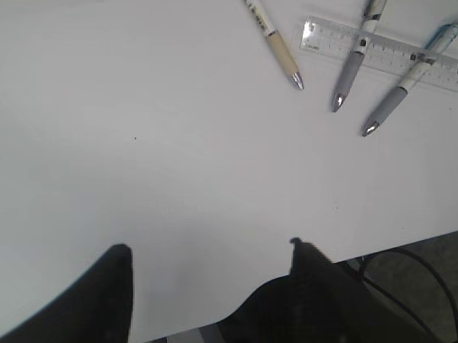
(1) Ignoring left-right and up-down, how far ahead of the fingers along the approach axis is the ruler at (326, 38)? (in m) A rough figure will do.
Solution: 0.28 meters.
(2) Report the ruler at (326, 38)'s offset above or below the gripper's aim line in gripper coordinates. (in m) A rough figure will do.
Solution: 0.04 meters up.
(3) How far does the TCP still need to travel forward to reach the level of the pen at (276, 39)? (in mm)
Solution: 266 millimeters.
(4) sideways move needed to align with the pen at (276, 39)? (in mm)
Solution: 56 millimeters right.
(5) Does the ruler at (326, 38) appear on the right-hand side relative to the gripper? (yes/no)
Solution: Yes.
